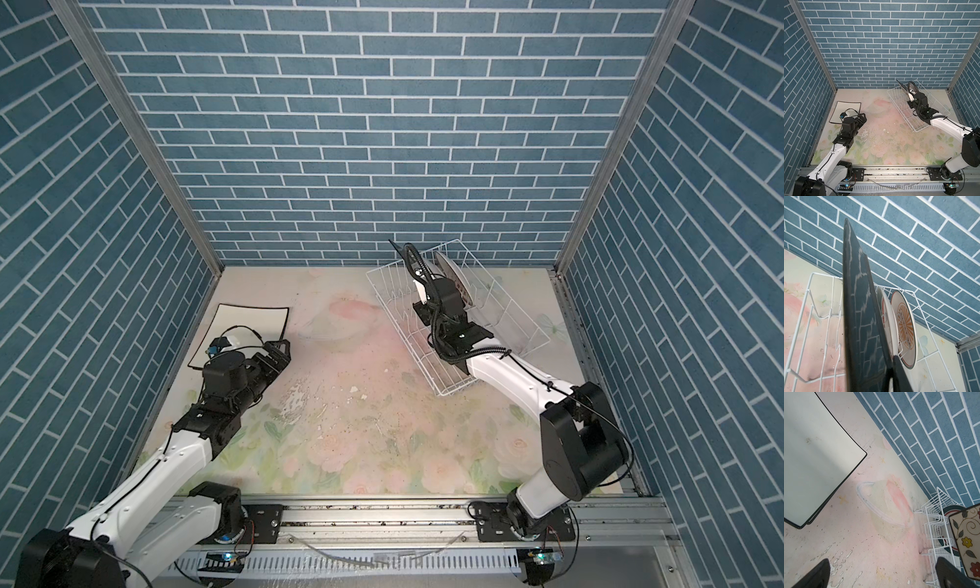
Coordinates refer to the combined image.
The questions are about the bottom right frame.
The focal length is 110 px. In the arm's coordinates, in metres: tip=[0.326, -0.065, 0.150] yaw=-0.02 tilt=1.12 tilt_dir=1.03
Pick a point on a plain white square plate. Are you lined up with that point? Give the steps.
Plain white square plate: pixel (789, 456)
Going straight down, the gripper lands at: (819, 559)
Offset right in the picture ≈ -0.082 m
Offset up in the picture ≈ 0.130 m
Picture right, in the arm's axes = (cos(yaw), sin(yaw)) = (cos(-0.02), sin(-0.02)) = (1.000, -0.020)
Picture up, in the arm's axes = (-sin(yaw), cos(yaw)) = (0.020, 1.000)
Move = offset right × picture right + offset up × picture up = -0.082 × (1.000, -0.020) + 0.130 × (0.020, 1.000) = (-0.079, 0.132) m
Target = tip + move = (0.326, -0.065) + (-0.079, 0.132) = (0.247, 0.067) m
Length of the move = √((-0.079)² + 0.132²) = 0.154 m
Lined up (within 0.02 m)? 0.154 ≥ 0.02, so no
